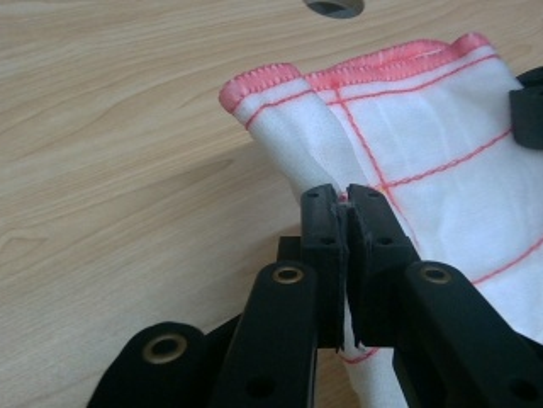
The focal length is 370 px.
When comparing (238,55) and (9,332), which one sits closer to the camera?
(9,332)

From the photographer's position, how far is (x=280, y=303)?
0.210ft

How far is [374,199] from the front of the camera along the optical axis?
0.295 ft

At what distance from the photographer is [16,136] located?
0.636 feet

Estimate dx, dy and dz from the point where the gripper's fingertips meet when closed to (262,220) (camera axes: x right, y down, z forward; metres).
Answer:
(-0.025, 0.001, 0.068)

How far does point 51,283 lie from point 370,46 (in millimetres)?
235

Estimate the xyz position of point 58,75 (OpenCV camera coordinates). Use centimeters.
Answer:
(-12.0, -7.2, 21.7)

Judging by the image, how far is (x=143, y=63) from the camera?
8.94 inches

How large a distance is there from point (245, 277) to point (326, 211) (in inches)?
3.42

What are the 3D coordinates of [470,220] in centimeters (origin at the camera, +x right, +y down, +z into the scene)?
(6.9, 0.6, 12.1)

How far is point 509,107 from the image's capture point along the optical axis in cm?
11.8

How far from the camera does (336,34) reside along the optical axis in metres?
0.257

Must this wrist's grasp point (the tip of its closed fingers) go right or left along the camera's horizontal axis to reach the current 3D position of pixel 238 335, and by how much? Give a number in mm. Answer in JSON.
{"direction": "left", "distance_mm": 26}

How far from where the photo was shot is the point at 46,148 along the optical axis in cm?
19.1

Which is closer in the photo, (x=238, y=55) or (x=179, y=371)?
(x=179, y=371)

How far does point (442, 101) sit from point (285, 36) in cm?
15.8

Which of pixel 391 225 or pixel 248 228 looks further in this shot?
pixel 248 228

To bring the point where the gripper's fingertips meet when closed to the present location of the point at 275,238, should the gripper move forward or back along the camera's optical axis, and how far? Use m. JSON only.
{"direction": "forward", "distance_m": 0.063}

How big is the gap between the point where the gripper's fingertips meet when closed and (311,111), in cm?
3.5

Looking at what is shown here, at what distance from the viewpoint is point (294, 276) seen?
7.2 cm

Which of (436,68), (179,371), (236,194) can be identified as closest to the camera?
(179,371)

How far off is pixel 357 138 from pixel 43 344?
0.139m

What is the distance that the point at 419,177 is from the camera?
11.5 centimetres

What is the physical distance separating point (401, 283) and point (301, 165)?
4.0 centimetres

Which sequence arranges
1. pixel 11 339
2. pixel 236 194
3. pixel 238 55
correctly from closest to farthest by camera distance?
pixel 11 339, pixel 236 194, pixel 238 55

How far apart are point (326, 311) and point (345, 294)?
11 millimetres

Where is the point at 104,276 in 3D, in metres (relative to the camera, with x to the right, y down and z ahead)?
(-0.070, 0.030, 0.161)
